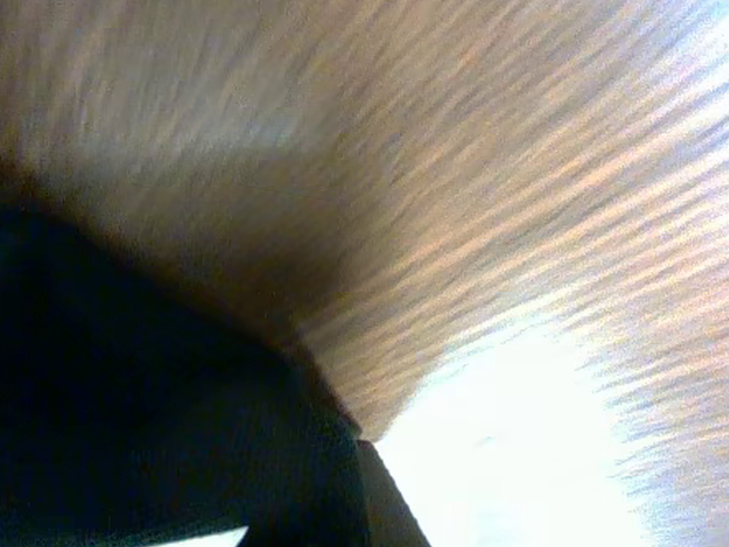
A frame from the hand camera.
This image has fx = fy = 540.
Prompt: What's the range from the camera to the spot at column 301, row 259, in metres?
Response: 0.069

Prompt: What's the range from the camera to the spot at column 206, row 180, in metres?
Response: 0.062

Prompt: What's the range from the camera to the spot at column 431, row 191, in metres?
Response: 0.059

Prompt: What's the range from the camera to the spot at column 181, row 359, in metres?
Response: 0.081

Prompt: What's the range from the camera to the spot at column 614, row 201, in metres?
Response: 0.056

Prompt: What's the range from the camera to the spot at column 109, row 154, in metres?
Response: 0.061

